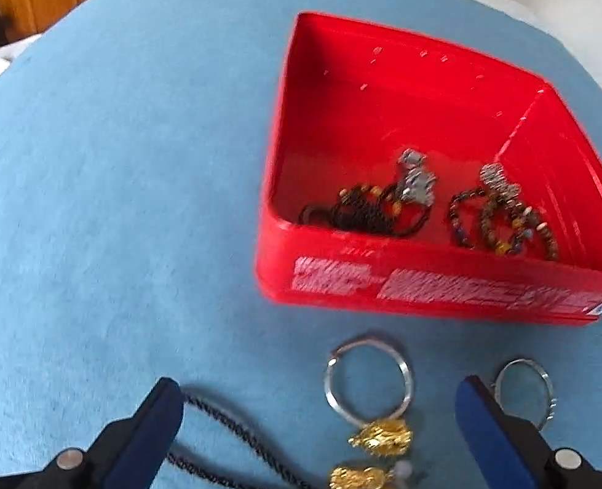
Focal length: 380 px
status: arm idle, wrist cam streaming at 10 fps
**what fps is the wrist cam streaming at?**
10 fps

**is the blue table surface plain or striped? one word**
plain

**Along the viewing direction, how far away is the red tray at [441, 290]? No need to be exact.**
18cm

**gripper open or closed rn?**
open, fingers spread apart

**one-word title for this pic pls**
Jewelry

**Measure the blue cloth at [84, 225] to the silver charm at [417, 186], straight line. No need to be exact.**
21cm

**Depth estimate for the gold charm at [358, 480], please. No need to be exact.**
15cm

